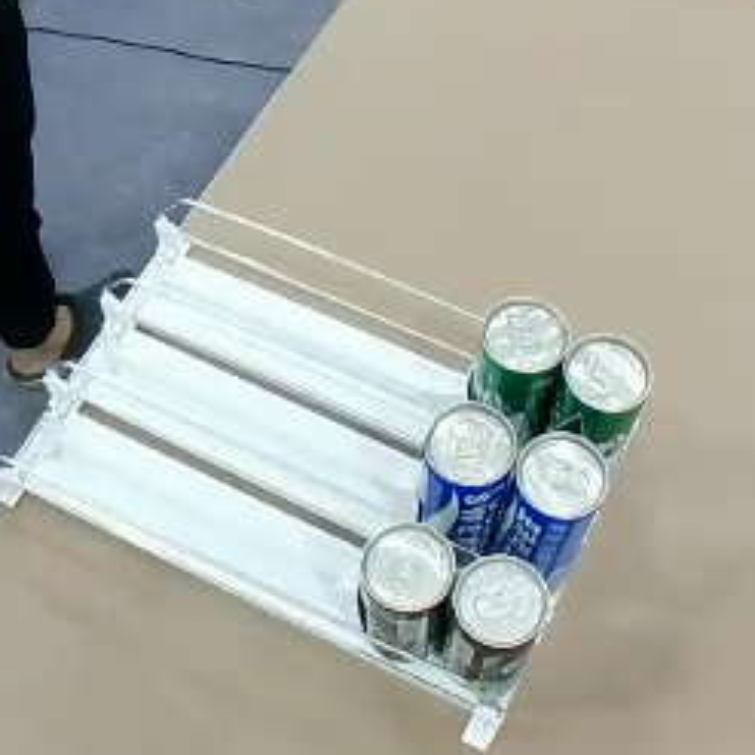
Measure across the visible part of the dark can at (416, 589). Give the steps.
Real span: about 4.8 cm
Endpoints: (361, 577), (447, 597)
Span in pixels = sqrt((447 - 361)^2 + (597 - 577)^2) = 88 px
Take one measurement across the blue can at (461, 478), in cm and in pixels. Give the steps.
Real span: about 4.7 cm
Endpoints: (423, 473), (507, 485)
Span in pixels = sqrt((507 - 423)^2 + (485 - 473)^2) = 85 px
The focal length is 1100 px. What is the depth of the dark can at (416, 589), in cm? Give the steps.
Depth = focal length * real span / span in pixels = 1100 * 4.8 / 88 = 60.0 cm
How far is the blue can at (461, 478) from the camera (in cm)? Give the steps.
Depth = focal length * real span / span in pixels = 1100 * 4.7 / 85 = 60.8 cm
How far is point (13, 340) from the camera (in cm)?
170.0
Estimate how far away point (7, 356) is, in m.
1.86
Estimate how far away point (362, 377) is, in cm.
77.0
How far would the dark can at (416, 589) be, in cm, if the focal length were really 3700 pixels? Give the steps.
Depth = focal length * real span / span in pixels = 3700 * 4.8 / 88 = 201.8 cm
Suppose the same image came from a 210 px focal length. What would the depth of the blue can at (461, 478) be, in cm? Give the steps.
Depth = focal length * real span / span in pixels = 210 * 4.7 / 85 = 11.6 cm
